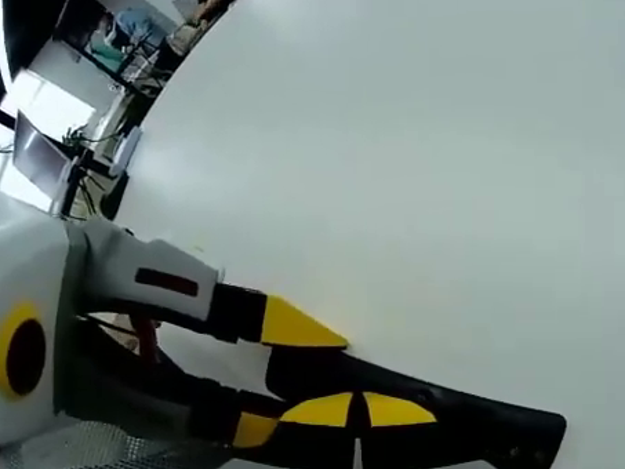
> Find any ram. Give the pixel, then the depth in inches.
This photo doesn't show any ram.
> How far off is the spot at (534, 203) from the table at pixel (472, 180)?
1.4 in
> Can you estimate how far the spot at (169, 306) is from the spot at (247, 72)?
13.4 in
